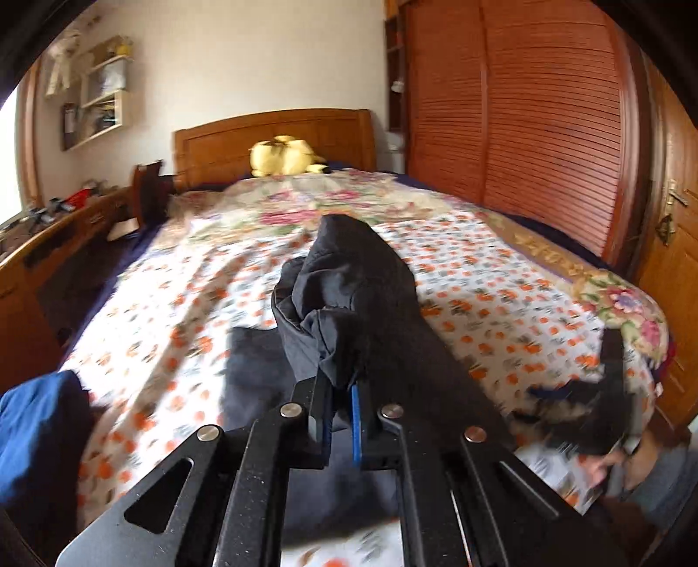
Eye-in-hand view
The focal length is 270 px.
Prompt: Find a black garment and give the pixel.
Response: [349, 284]

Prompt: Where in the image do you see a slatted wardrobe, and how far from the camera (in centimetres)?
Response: [523, 130], 74 centimeters

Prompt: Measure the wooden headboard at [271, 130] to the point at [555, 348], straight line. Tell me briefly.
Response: ~190 centimeters

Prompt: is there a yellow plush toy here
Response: yes

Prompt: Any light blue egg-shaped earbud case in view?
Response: no

